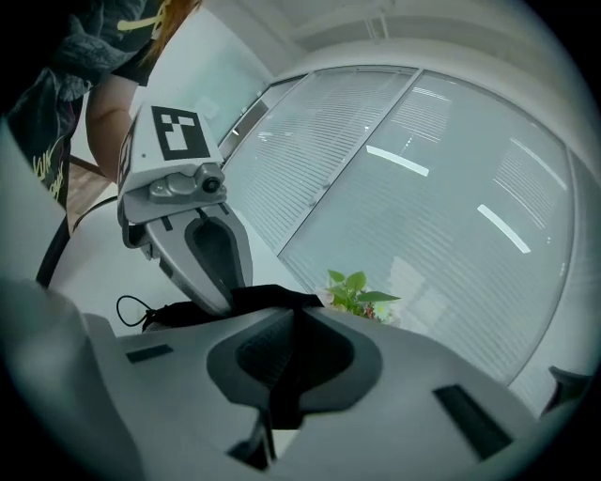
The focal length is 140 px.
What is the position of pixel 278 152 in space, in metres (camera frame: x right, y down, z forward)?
(-0.144, -0.539, 0.824)

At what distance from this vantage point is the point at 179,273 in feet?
0.271

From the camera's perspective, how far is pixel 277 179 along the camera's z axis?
74.9 cm

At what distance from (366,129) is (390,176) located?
0.299m

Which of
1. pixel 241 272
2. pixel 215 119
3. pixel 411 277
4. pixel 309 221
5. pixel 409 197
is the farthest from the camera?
pixel 215 119

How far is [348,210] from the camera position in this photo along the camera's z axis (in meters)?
0.517

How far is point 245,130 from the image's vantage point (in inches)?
62.13

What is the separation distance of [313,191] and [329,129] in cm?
41.2

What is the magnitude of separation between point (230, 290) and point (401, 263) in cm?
47.7

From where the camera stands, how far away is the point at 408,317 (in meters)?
0.339

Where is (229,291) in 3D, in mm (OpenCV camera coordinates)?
(-61, 47, 109)

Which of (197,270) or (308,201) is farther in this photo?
(308,201)

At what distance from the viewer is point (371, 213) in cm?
47.3

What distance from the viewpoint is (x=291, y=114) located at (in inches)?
35.70

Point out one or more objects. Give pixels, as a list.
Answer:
- thin black drawstring cord (149,313)

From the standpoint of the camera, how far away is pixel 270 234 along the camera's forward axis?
66.6 centimetres

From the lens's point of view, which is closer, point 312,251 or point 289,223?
point 312,251

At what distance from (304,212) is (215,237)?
49.2cm
